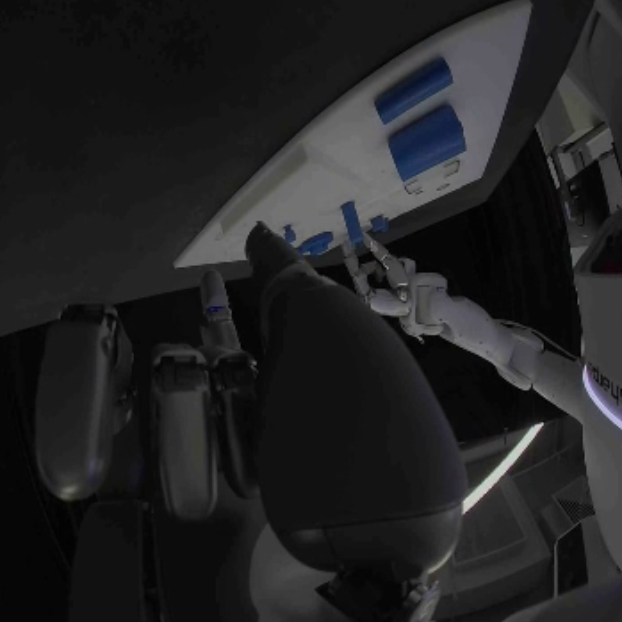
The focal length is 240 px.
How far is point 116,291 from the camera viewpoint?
0.815 feet

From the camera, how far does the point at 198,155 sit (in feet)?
0.411

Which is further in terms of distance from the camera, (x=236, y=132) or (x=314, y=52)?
(x=236, y=132)

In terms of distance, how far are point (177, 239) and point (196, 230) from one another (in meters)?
0.022

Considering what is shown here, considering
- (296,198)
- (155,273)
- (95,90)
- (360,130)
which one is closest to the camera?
(95,90)

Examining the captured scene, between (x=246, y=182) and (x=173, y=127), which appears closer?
(x=173, y=127)

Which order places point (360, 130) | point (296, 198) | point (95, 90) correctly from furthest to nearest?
1. point (296, 198)
2. point (360, 130)
3. point (95, 90)

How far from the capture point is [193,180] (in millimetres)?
144

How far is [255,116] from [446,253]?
139.2 cm

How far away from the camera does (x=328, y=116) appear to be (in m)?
0.131

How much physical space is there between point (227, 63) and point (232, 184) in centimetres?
9.8

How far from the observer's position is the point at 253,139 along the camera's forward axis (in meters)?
0.134

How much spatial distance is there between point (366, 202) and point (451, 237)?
1.195 m

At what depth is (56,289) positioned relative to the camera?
15.9cm

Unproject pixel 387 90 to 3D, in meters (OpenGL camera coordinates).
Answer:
(0.049, 0.104, -0.119)

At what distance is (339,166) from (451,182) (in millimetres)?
255

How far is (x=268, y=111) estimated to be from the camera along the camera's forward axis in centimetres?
11.6

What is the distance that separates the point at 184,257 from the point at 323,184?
170 millimetres

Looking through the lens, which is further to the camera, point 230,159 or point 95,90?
point 230,159

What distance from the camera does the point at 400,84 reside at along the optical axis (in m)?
0.114

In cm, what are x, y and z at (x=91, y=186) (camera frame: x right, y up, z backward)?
(-12.2, 6.0, -9.4)

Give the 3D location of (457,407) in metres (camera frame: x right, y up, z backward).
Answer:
(0.936, -0.469, -1.346)

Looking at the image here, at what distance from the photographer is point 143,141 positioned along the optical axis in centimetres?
9.2
